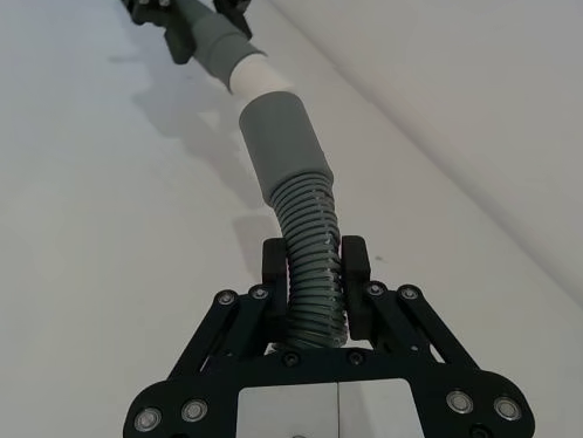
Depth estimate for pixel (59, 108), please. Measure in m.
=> Approximately 0.374 m.
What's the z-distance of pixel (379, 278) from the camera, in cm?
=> Roughly 34.3 cm from the viewpoint.
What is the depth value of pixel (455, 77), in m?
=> It's roughly 0.489 m from the lens.
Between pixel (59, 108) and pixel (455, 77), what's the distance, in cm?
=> I'd say 39.2 cm.
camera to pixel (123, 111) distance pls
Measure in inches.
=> It's about 15.5 in away.
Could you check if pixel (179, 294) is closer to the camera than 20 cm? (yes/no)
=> No
